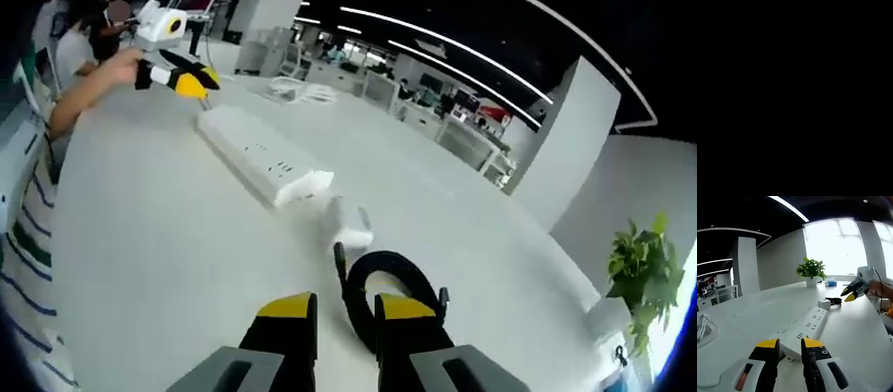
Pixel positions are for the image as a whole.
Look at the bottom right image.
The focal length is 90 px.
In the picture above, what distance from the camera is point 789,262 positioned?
2.686 meters

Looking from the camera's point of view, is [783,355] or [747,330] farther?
[747,330]

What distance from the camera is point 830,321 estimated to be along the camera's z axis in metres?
0.254

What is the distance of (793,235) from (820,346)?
3.049 meters

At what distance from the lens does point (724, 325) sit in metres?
0.242

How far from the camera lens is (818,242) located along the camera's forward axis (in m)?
2.061

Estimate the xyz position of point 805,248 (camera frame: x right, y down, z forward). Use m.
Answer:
(0.331, -1.357, 2.310)

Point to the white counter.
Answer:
[865,334]

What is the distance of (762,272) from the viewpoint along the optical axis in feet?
11.324

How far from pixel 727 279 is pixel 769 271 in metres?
3.310

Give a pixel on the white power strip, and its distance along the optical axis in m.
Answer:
(806,329), 0.182 m

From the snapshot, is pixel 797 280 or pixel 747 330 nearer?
pixel 747 330

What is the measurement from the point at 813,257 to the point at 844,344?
2.468 m

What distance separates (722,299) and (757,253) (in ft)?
9.985

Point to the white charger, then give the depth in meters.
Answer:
(824, 303), 0.339 meters

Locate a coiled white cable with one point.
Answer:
[700,328]

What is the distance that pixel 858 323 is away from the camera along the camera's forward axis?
0.695ft

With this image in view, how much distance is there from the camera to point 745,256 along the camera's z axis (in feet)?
7.454

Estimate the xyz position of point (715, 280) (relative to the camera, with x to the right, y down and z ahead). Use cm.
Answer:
(-462.1, -86.3, 340.3)

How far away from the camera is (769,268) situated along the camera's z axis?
126.21 inches
